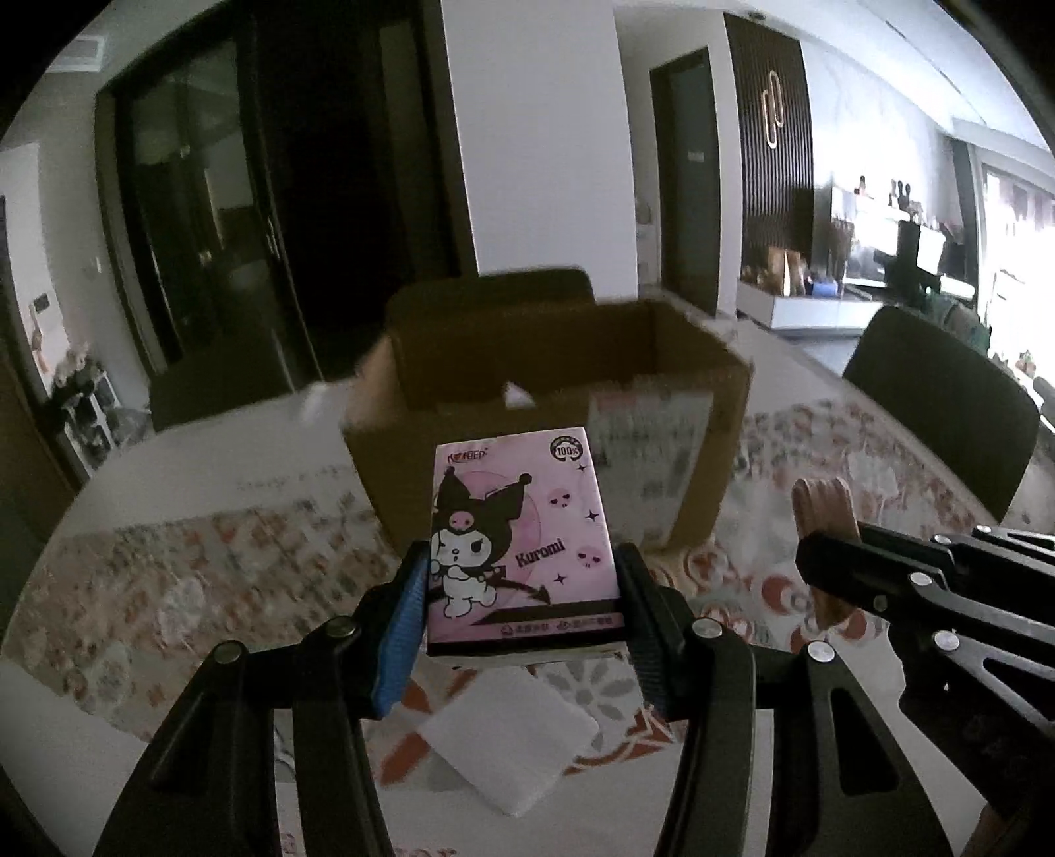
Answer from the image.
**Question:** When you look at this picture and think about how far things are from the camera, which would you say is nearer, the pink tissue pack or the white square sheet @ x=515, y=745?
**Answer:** the pink tissue pack

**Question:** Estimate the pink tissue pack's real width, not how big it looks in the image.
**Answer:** 0.050 meters

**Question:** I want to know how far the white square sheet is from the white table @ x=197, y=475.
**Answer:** 0.555 meters

